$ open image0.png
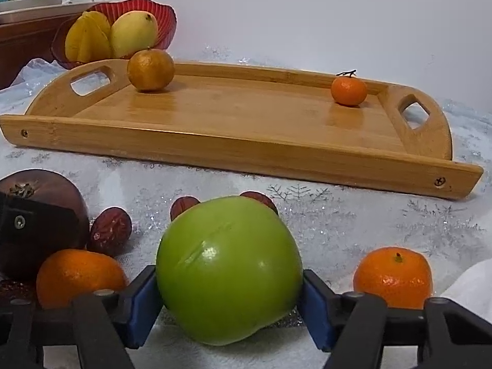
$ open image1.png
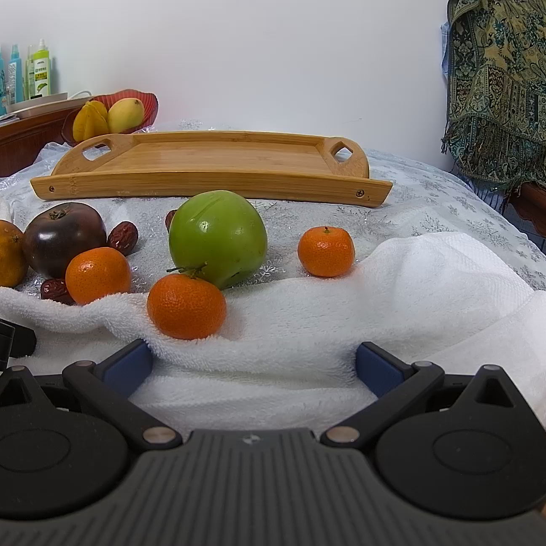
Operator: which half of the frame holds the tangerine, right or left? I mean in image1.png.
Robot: Left.
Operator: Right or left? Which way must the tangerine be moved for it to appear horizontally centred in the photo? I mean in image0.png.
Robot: Left.
